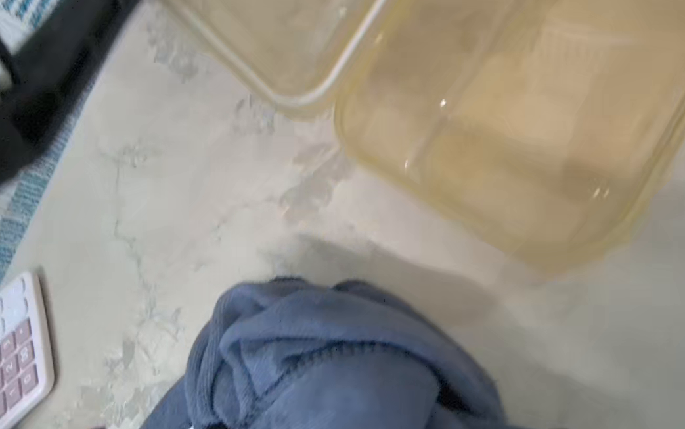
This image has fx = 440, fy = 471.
Q: In terms of distance from the camera, by what margin does the point at x=346, y=174 exceed the bunched blue cloth @ x=353, y=368 (inches)? Reply in plain English.
A: With the bunched blue cloth @ x=353, y=368 set to zero depth, the point at x=346, y=174 sits at 4.3 in.
Q: depth of the point at x=189, y=131
I need it in inches. Reply in plain English.
A: The z-distance from the camera to the point at x=189, y=131 is 14.2 in.
Q: Is the point at x=307, y=193 set back farther from the camera than the point at x=215, y=384? True or false?
A: True.
Q: Of the point at x=531, y=404 and the point at x=398, y=99, which is a longer way from the camera? Reply in plain English.
A: Between the point at x=531, y=404 and the point at x=398, y=99, the greater distance from the camera belongs to the point at x=398, y=99.
